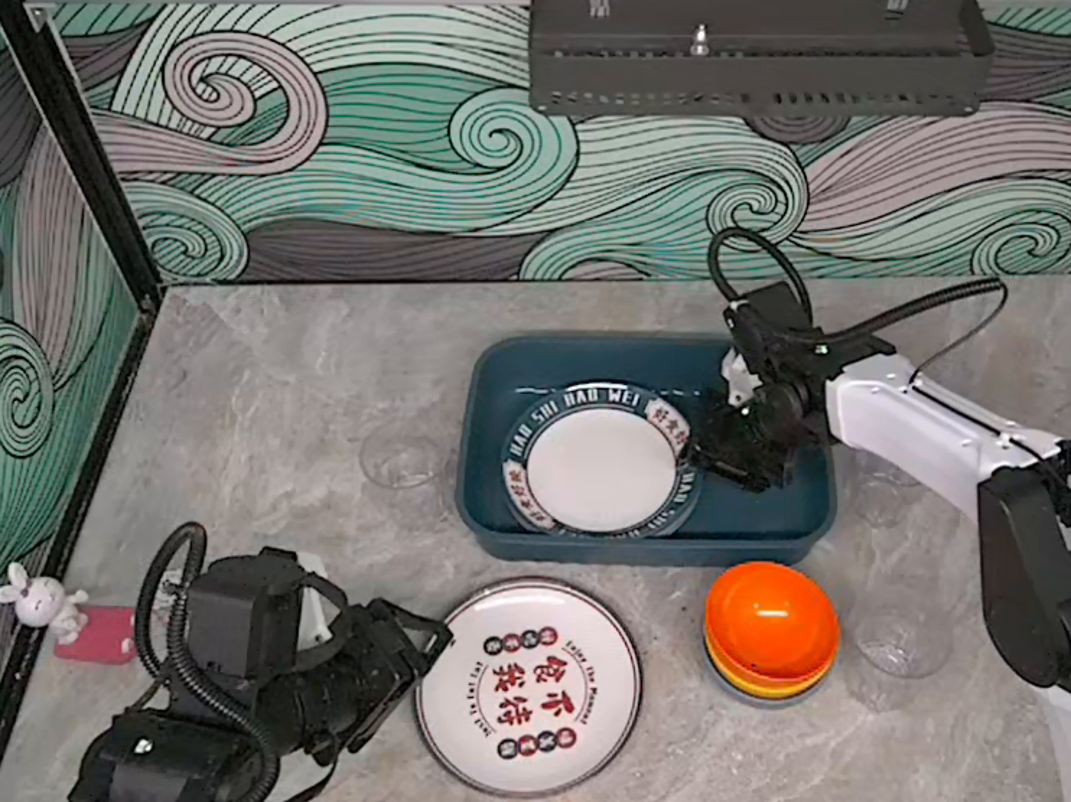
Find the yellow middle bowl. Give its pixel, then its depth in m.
(741, 682), 0.867 m
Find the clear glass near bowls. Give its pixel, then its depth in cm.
(899, 646), 93.9 cm
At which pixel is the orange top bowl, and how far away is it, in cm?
(768, 622), 91.7 cm
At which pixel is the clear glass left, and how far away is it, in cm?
(396, 453), 104.8 cm
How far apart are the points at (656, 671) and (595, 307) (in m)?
0.461
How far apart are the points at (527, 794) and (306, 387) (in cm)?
52.0
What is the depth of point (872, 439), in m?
0.735
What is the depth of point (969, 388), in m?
1.168
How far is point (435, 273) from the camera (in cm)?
126.7
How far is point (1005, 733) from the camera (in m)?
0.899
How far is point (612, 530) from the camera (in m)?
0.993
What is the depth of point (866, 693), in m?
0.907
